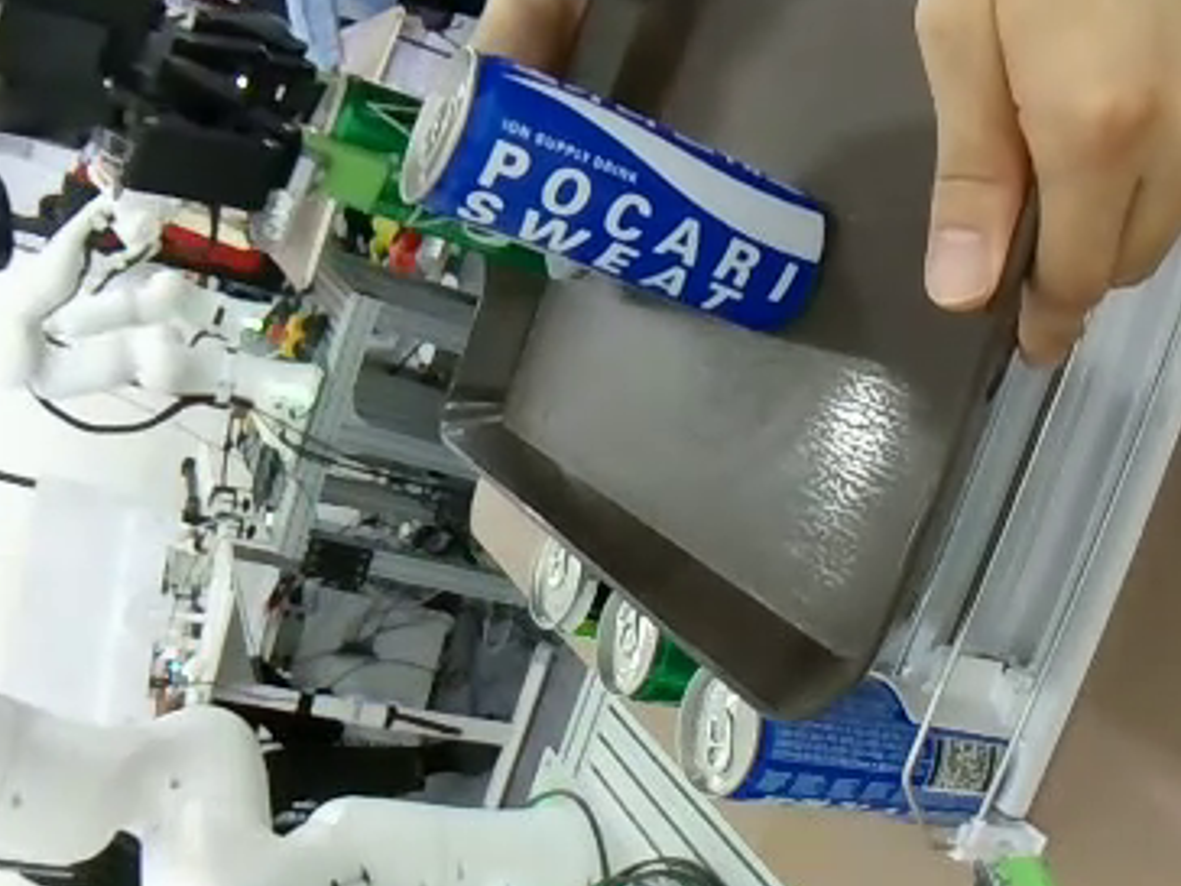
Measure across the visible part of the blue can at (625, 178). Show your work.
Actual size ≈ 4.7 cm
Endpoints: (590, 267), (648, 122)
Size in pixels = √((648 − 590)² + (267 − 122)²) = 156 px
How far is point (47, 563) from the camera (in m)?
2.361
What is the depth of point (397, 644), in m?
3.548
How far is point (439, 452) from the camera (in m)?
2.706
